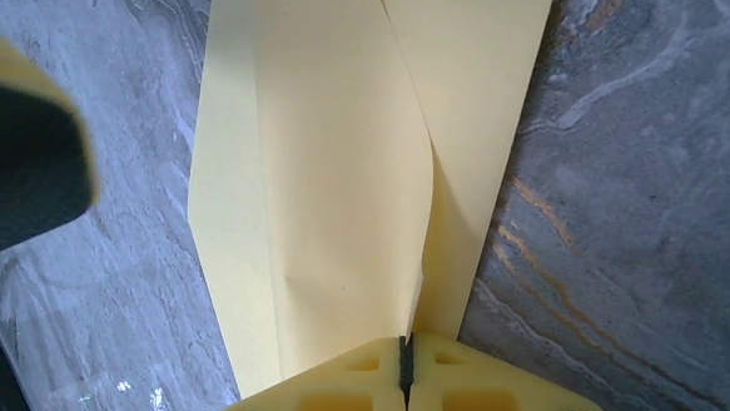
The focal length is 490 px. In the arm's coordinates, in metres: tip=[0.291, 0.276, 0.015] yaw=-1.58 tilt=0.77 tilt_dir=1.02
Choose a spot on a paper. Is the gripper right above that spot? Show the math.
Paper: pixel (373, 46)
Spot straight below the gripper: (419, 354)
Gap right in the image ≈ -0.004 m
Gap up in the image ≈ 0.059 m
Image right, in the arm's axes = (cos(yaw), sin(yaw)) = (cos(-1.58), sin(-1.58)) = (-0.009, -1.000)
Image up, in the arm's axes = (-sin(yaw), cos(yaw)) = (1.000, -0.009)
Move = gap right · image right + gap up · image up = -0.004 · (-0.009, -1.000) + 0.059 · (1.000, -0.009) = (0.059, 0.003) m
Goal = tip + move = (0.291, 0.276) + (0.059, 0.003) = (0.350, 0.279) m
Distance to move = √(0.059² + 0.003²) = 0.059 m
Lined up (within 0.02 m)? 0.059 ≥ 0.02, so no
